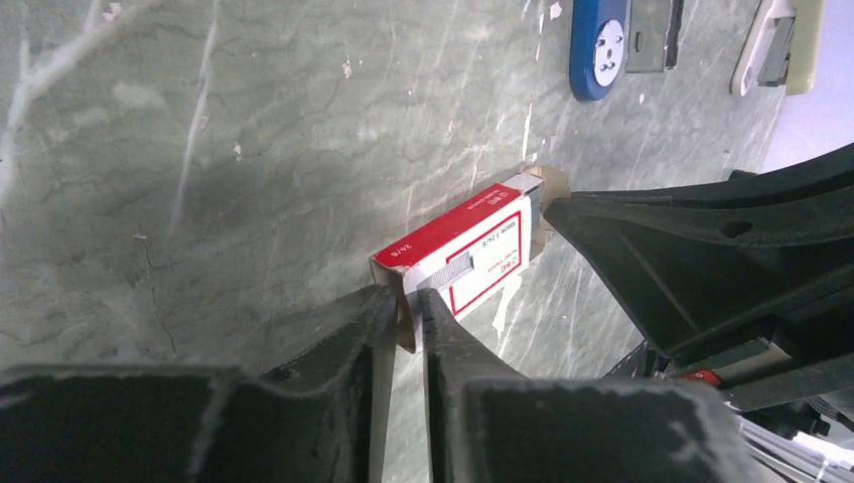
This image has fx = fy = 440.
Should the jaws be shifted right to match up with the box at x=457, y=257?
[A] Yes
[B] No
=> [A]
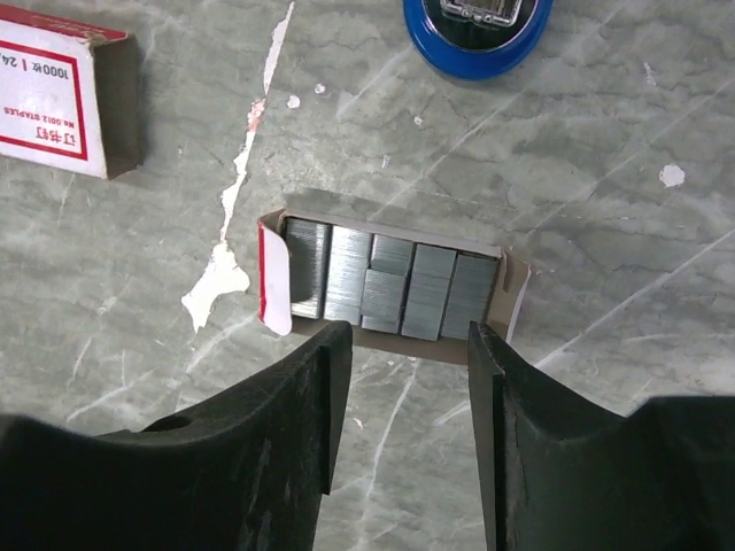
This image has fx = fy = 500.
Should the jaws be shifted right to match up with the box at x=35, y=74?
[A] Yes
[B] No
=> [B]
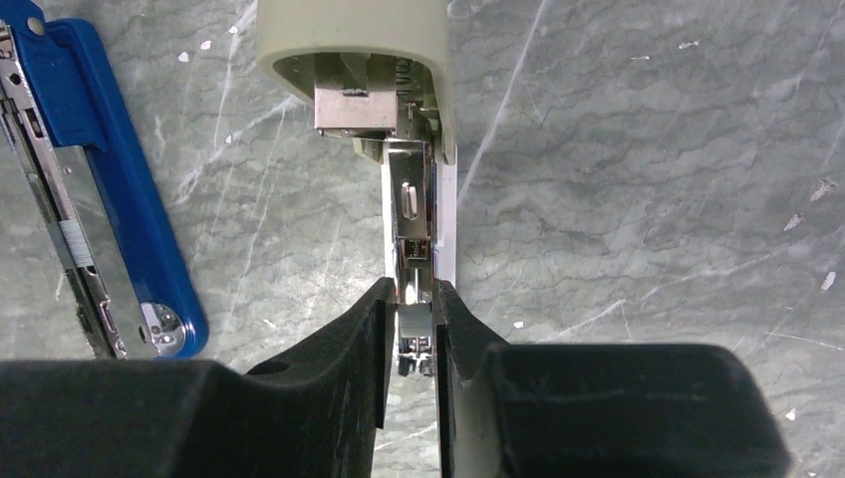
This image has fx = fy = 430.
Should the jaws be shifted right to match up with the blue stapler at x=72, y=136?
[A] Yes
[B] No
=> [B]
